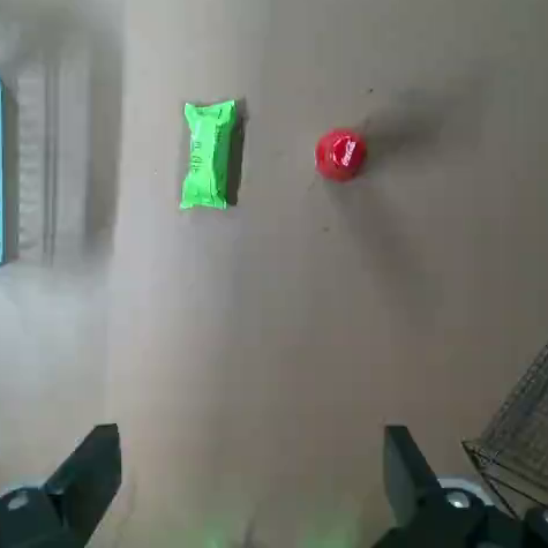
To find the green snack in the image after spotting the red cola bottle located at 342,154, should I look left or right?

left

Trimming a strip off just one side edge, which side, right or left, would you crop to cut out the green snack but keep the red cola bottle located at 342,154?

left

